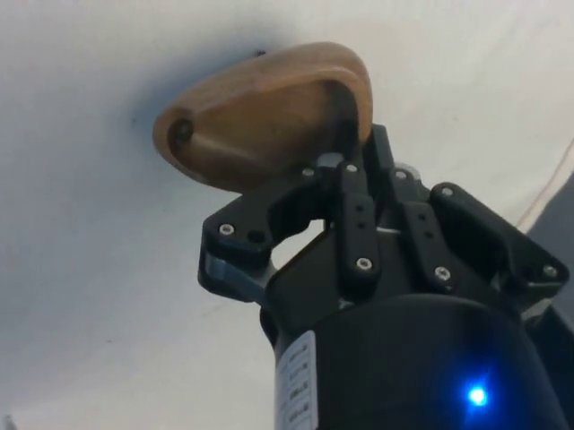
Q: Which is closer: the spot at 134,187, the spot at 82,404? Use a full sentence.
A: Of the spot at 134,187 and the spot at 82,404, the one in front from the camera's view is the spot at 134,187.
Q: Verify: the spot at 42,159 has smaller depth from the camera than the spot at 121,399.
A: Yes.
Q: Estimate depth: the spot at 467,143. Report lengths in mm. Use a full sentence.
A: The distance between the lens and the spot at 467,143 is 371 mm.
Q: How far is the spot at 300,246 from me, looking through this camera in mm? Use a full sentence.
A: The spot at 300,246 has a depth from the camera of 392 mm.
